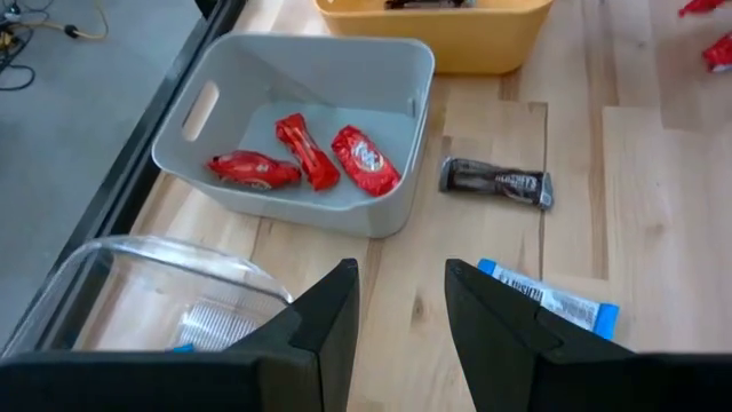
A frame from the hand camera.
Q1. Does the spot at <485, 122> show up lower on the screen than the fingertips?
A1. No

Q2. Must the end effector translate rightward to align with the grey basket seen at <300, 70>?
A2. No

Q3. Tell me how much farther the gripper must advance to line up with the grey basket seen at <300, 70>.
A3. 258 millimeters

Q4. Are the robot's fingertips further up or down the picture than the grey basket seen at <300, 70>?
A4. Down

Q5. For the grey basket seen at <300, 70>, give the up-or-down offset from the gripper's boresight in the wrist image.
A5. 59 millimeters up

